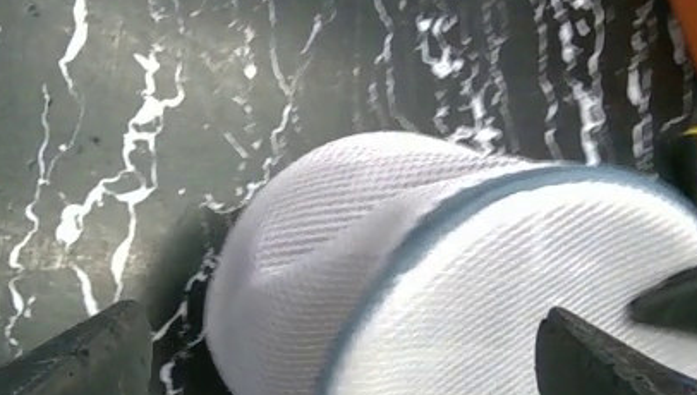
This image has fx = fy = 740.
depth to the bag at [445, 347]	24cm
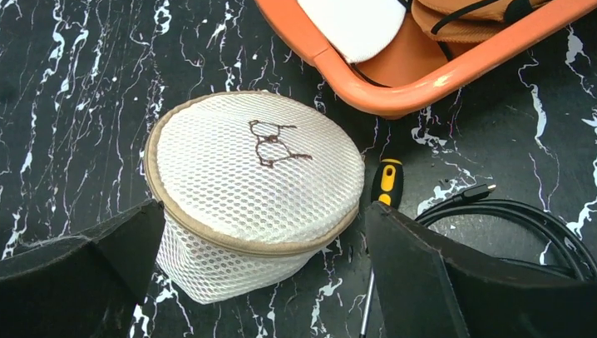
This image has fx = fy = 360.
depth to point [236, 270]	23cm
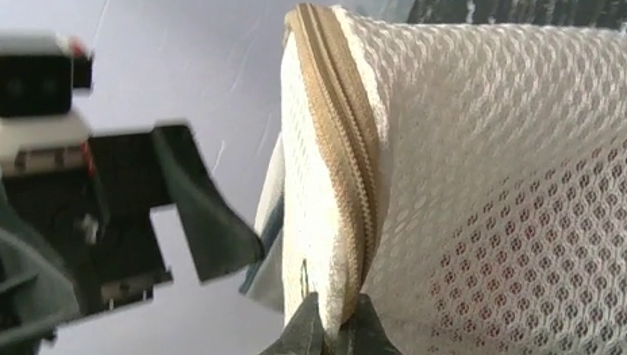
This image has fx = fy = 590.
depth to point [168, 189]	36cm
